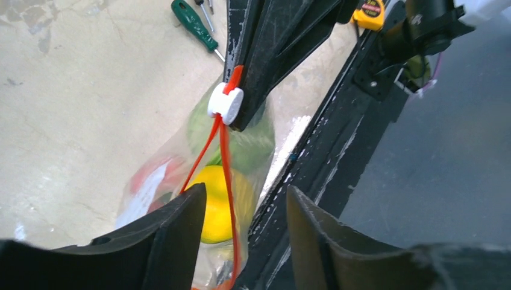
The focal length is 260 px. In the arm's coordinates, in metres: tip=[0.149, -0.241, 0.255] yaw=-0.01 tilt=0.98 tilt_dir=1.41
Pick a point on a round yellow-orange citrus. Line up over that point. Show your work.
Round yellow-orange citrus: at (214, 208)
Where the gripper would land: (215, 181)
Error right in the image: about -0.012 m
Error up in the image: about -0.020 m
Image right, in the arm's axes = (cos(yaw), sin(yaw)) = (cos(-0.01), sin(-0.01)) = (1.000, -0.010)
Image up, in the arm's axes = (-sin(yaw), cos(yaw)) = (0.010, 1.000)
Move = error right * image right + error up * image up = -0.012 * (1.000, -0.010) + (-0.020) * (0.010, 1.000) = (-0.012, -0.020) m
New position = tip + move = (0.149, -0.241) + (-0.012, -0.020) = (0.137, -0.261) m
Distance to move = sqrt((-0.012)^2 + (-0.020)^2) = 0.023 m
Lined up to begin with (within 0.02 m)? 0.023 >= 0.02, so no
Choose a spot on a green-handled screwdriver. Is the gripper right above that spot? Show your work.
Green-handled screwdriver: at (193, 24)
Where the gripper would land: (215, 181)
Error right in the image: about -0.041 m
Error up in the image: about 0.225 m
Image right, in the arm's axes = (cos(yaw), sin(yaw)) = (cos(-0.01), sin(-0.01)) = (1.000, -0.010)
Image up, in the arm's axes = (-sin(yaw), cos(yaw)) = (0.010, 1.000)
Move = error right * image right + error up * image up = -0.041 * (1.000, -0.010) + 0.225 * (0.010, 1.000) = (-0.039, 0.225) m
New position = tip + move = (0.149, -0.241) + (-0.039, 0.225) = (0.110, -0.016) m
Distance to move = sqrt((-0.039)^2 + 0.225^2) = 0.228 m
Lined up (within 0.02 m)? 0.228 >= 0.02, so no
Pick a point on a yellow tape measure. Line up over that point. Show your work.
Yellow tape measure: at (369, 13)
Where the gripper would land: (215, 181)
Error right in the image: about 0.256 m
Error up in the image: about 0.293 m
Image right, in the arm's axes = (cos(yaw), sin(yaw)) = (cos(-0.01), sin(-0.01)) = (1.000, -0.010)
Image up, in the arm's axes = (-sin(yaw), cos(yaw)) = (0.010, 1.000)
Move = error right * image right + error up * image up = 0.256 * (1.000, -0.010) + 0.293 * (0.010, 1.000) = (0.259, 0.290) m
New position = tip + move = (0.149, -0.241) + (0.259, 0.290) = (0.408, 0.049) m
Distance to move = sqrt(0.259^2 + 0.290^2) = 0.389 m
Lined up to begin with (within 0.02 m)? 0.389 >= 0.02, so no
